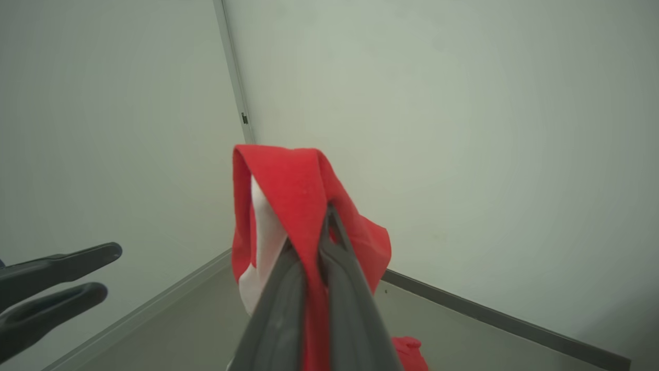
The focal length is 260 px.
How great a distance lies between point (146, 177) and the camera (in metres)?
0.656

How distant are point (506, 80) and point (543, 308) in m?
0.476

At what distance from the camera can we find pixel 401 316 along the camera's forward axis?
2.205ft

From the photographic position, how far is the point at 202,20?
0.712 metres

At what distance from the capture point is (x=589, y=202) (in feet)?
1.355

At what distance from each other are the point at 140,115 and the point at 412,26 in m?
0.649

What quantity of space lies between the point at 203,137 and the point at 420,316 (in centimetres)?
79.5

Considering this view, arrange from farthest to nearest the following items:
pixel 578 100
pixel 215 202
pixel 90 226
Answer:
1. pixel 215 202
2. pixel 90 226
3. pixel 578 100

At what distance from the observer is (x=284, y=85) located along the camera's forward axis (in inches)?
30.48

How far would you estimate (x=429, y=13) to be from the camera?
0.473 meters

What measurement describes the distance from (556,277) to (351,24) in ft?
2.196

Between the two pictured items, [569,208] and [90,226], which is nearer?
[569,208]

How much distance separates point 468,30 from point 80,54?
30.25 inches

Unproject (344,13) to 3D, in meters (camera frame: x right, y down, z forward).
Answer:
(0.031, -0.368, 0.570)

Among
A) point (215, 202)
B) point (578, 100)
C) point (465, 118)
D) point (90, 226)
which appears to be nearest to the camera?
point (578, 100)

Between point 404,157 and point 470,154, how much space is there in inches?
5.53

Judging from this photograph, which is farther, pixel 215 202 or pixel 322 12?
pixel 215 202

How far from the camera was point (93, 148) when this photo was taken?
568 mm

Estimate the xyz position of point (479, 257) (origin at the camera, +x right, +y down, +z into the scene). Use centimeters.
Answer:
(34.4, 16.4, 57.3)

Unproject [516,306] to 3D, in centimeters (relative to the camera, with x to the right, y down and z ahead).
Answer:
(42.7, 27.6, 55.4)

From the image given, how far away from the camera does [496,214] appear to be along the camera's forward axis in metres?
0.520

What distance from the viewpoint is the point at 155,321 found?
2.323 feet

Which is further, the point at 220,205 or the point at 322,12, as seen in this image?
the point at 220,205
